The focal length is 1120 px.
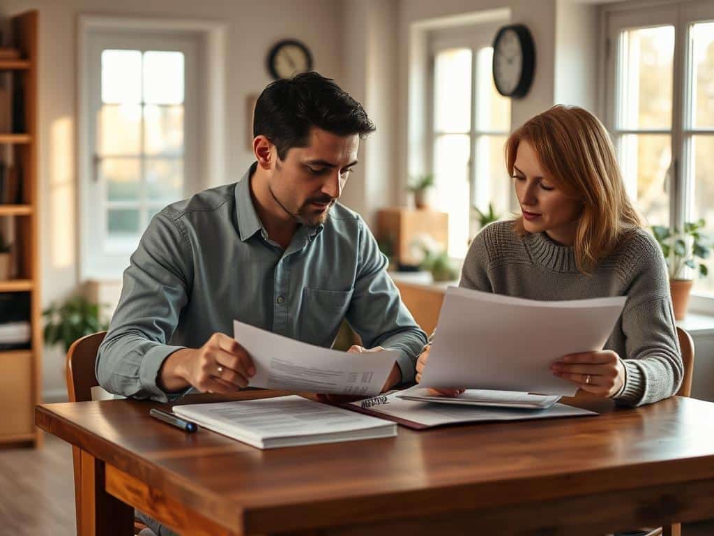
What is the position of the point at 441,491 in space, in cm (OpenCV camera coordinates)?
(11, 29, 143)

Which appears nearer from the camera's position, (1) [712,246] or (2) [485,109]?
(1) [712,246]

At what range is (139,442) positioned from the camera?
1.69m

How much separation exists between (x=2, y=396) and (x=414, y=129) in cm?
250

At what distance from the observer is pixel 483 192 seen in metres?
5.65

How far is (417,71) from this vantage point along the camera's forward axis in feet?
19.6

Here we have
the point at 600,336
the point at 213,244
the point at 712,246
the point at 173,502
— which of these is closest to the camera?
the point at 173,502

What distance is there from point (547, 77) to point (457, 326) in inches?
127

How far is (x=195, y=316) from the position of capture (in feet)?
7.53

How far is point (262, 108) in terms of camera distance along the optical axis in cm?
230

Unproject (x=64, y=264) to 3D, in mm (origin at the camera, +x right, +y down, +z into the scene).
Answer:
(-1487, -16, 5747)

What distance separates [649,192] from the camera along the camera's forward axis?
462 centimetres

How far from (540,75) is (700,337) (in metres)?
1.53

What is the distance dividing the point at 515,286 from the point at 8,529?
89.8 inches

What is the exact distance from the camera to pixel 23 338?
5154 millimetres

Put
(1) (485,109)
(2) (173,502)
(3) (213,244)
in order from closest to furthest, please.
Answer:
(2) (173,502) < (3) (213,244) < (1) (485,109)

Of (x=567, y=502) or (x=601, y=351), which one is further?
(x=601, y=351)

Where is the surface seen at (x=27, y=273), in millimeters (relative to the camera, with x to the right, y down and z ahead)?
(-1549, 25, 5319)

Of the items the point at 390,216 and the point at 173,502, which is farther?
the point at 390,216

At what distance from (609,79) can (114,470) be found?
3570 mm

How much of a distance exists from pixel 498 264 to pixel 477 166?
3.22m

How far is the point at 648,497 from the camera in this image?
5.31 ft

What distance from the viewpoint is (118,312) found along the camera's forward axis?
7.16 feet
